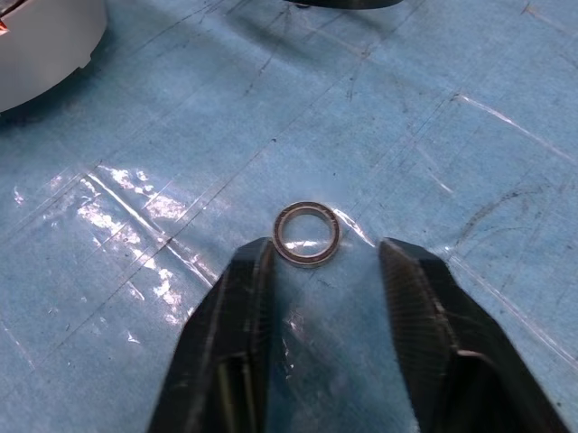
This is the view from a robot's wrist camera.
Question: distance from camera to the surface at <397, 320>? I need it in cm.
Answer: 8.2 cm from the camera.

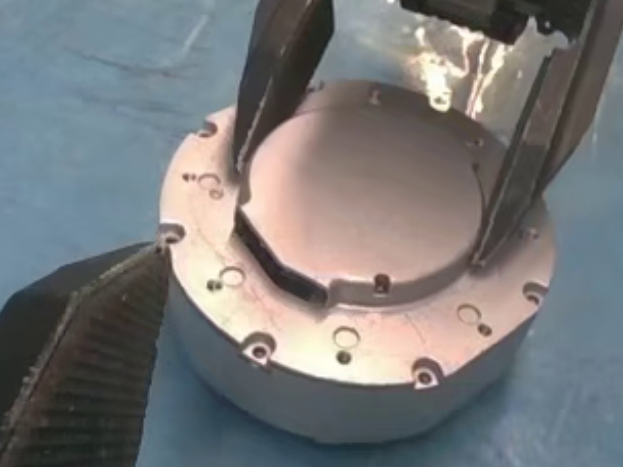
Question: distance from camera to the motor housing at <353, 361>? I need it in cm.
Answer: 16.5 cm from the camera.

